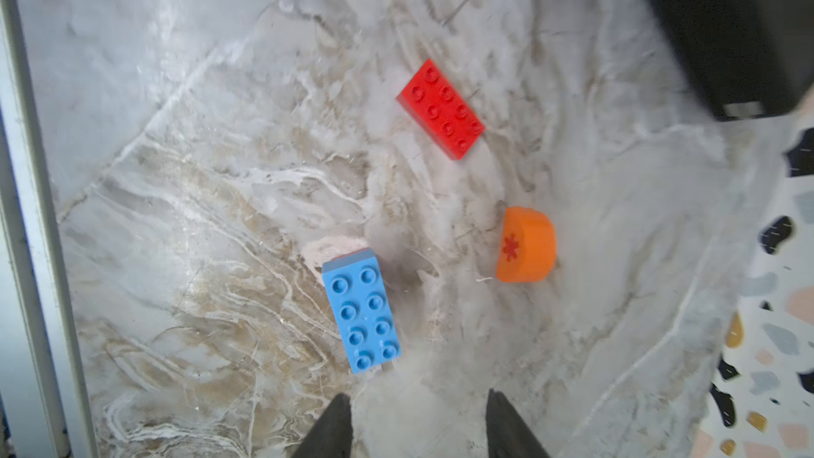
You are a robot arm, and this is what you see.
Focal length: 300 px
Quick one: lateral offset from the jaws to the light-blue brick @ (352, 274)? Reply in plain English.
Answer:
41 mm to the left, more or less.
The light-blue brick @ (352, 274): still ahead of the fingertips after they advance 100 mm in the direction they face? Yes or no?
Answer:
No.
